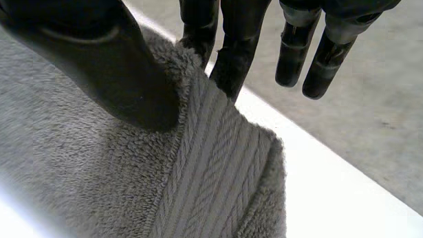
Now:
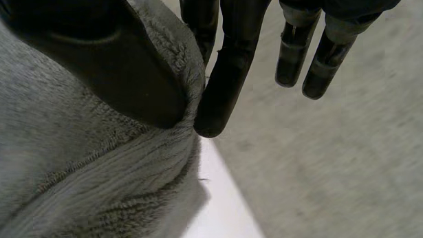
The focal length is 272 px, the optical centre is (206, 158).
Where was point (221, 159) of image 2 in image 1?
[276, 109]
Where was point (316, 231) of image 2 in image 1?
[408, 134]
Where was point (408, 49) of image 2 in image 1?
out of view
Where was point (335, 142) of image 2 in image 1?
[393, 33]
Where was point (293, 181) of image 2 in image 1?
[361, 95]
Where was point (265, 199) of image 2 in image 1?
[339, 127]
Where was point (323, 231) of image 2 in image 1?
[417, 130]
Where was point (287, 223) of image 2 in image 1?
[372, 140]
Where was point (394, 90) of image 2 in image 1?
out of view
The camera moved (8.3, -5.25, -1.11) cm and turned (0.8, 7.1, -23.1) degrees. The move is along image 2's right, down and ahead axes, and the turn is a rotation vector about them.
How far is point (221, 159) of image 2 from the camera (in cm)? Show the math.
Match in image 1: (276, 109)
Lens distortion: small
Corrected for the turn = (276, 109) rotated by (-0.8, -7.1, 23.1) degrees = (254, 138)
Disparity in x = 254 - 221 = 33 px
Pixels from centre = 254 - 206 = 48 px
Depth = (focal length * move right - pixels from centre * move ahead) / disparity = (272 * 8.3 - 48 * (-1.11)) / 33 = (2257.6 - (-53.28)) / 33 = 2310.88 / 33 = 70.0 cm
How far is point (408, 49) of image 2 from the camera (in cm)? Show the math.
Match in image 1: out of view, so can't triangulate
Depth by eye ≈ 51.1 cm
